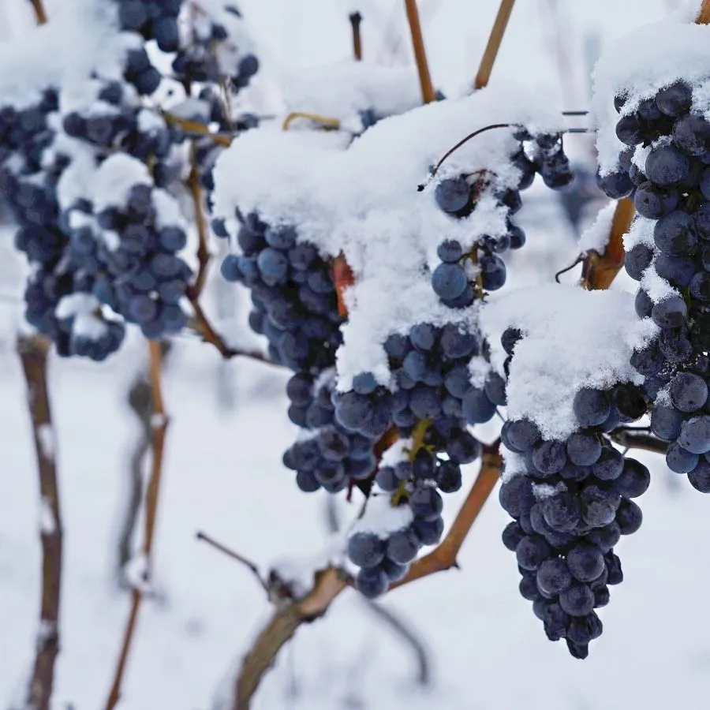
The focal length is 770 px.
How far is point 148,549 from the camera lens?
1133 millimetres

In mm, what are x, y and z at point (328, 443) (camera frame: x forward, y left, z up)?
(568, 20, -66)

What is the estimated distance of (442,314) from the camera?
49 cm

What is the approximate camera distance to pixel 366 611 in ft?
6.61

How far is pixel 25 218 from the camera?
0.88m

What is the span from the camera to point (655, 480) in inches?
140

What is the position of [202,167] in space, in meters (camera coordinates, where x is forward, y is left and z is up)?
(0.87, 0.17, 0.21)

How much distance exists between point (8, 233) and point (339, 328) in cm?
509

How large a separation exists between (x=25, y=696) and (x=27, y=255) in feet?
2.36

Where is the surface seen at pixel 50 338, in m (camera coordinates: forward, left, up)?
(0.92, 0.36, 0.02)

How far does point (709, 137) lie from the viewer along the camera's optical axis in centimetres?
33

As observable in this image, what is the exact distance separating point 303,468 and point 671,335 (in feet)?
1.12

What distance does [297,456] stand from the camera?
2.03ft

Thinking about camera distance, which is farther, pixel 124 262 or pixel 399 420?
pixel 124 262

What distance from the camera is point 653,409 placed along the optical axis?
37 cm

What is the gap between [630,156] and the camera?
384 millimetres

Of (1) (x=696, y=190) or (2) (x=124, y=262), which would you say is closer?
(1) (x=696, y=190)

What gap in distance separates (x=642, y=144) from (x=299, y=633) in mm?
2007

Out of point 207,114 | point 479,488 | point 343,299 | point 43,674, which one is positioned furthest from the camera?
point 43,674

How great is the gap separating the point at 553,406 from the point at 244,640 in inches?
75.0

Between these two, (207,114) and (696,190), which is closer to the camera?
(696,190)

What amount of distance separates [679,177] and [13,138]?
0.72 meters

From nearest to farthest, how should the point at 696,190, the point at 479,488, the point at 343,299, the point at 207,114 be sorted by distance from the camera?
1. the point at 696,190
2. the point at 343,299
3. the point at 479,488
4. the point at 207,114
